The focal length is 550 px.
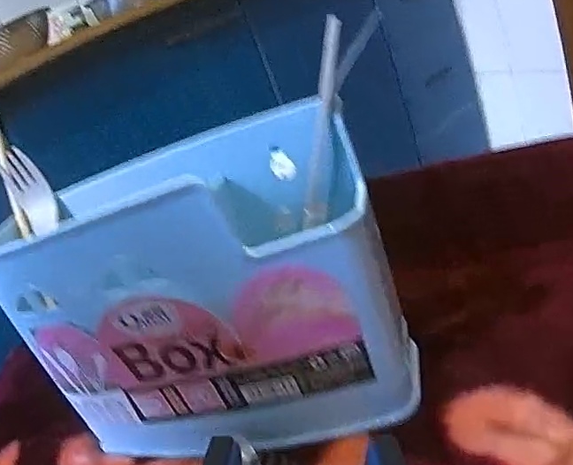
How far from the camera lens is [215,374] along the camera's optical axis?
239mm

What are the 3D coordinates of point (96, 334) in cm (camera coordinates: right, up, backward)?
(-8.8, -4.5, -23.7)

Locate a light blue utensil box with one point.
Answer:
[210,312]

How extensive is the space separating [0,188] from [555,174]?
64.7cm

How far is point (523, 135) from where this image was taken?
59.90 inches

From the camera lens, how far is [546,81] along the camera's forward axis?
1.38 meters

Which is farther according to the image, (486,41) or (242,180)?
(486,41)

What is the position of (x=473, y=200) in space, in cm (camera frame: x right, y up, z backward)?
(14.4, 2.8, -40.4)

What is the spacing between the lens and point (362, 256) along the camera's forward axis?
0.21m

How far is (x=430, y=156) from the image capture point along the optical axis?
4.491 ft

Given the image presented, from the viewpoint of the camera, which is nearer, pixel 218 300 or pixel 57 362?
pixel 218 300

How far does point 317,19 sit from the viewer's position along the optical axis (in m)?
1.04

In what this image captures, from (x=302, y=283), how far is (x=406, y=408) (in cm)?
8.7

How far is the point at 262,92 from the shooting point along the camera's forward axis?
3.147 ft

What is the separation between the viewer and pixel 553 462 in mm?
185

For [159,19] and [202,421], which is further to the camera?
[159,19]

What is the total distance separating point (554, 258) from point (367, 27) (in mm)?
942

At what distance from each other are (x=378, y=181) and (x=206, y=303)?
11.98 inches
